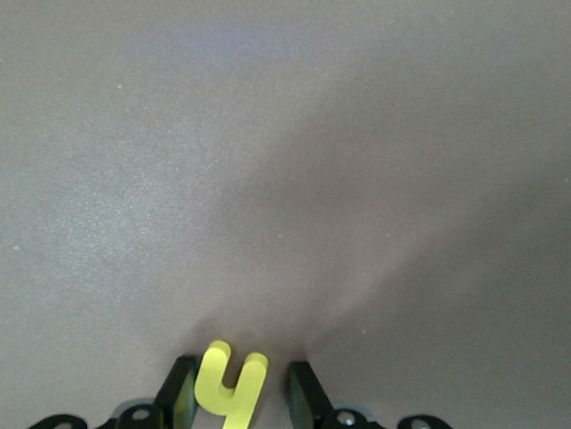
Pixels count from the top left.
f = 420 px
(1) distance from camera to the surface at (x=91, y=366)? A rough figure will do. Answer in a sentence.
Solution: In this image, the depth of the surface at (x=91, y=366) is roughly 6 inches.
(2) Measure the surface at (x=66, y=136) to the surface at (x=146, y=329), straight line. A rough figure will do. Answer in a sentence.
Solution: The vector from the surface at (x=66, y=136) to the surface at (x=146, y=329) has a length of 3 inches.
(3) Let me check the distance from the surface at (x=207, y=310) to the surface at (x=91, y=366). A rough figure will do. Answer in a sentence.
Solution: Going straight from the surface at (x=207, y=310) to the surface at (x=91, y=366) covers 2 inches.
